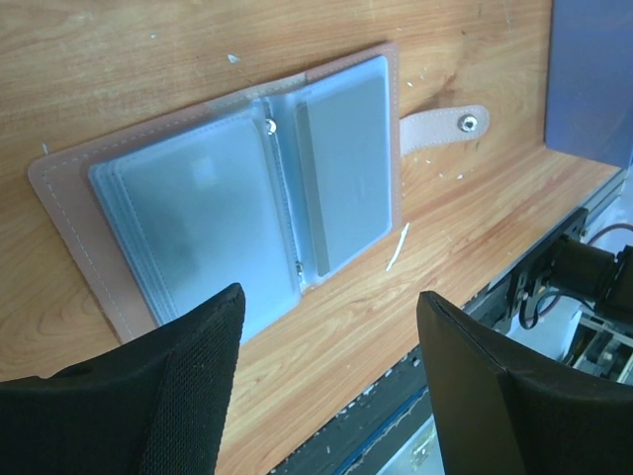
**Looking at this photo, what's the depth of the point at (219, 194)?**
Depth: 15.6 cm.

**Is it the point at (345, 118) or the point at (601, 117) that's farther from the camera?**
The more distant is the point at (601, 117).

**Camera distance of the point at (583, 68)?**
Somewhere near 31.0 cm.

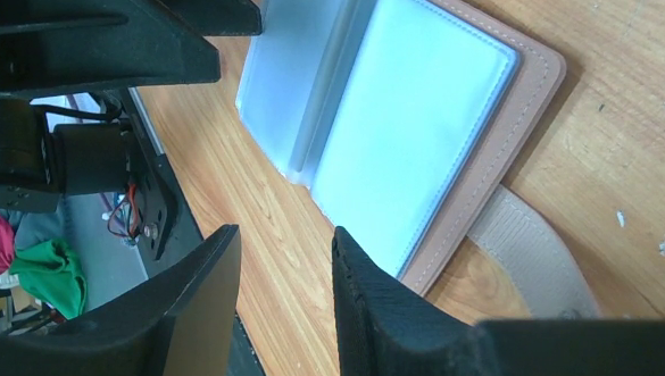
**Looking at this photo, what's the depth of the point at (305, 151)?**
Depth: 21.4 cm.

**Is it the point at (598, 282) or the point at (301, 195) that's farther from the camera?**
The more distant is the point at (301, 195).

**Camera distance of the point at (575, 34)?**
Somewhere near 13.1 cm.

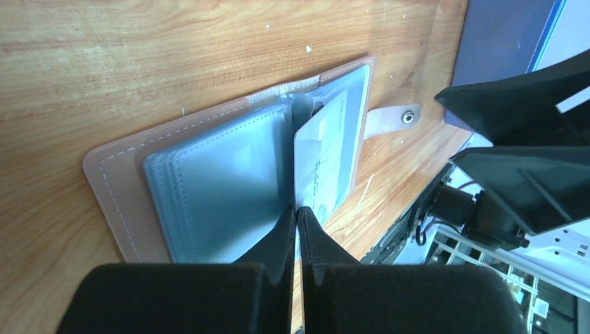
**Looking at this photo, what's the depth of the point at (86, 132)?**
Depth: 8.1 cm.

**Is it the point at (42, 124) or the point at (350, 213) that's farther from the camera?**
The more distant is the point at (350, 213).

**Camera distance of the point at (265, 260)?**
Somewhere near 7.9 cm.

